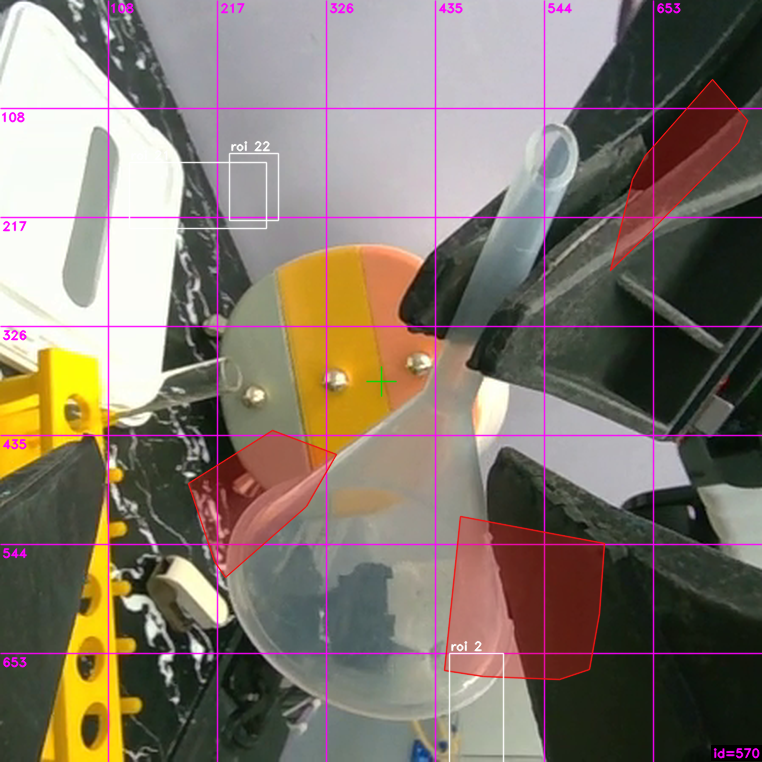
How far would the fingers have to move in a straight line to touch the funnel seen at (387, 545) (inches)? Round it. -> approx. 1in
